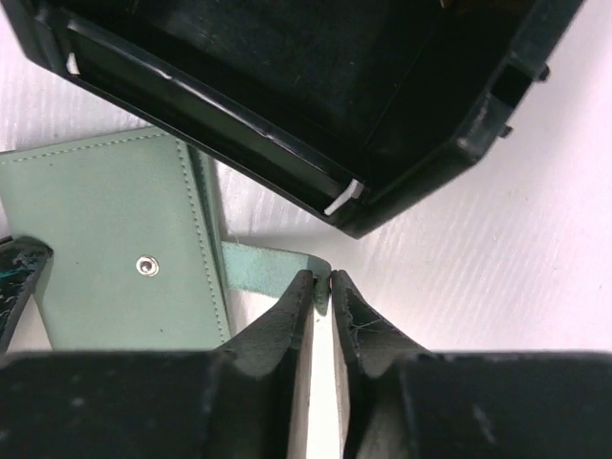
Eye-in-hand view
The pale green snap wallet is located 0.090 meters from the end effector's fingertips.
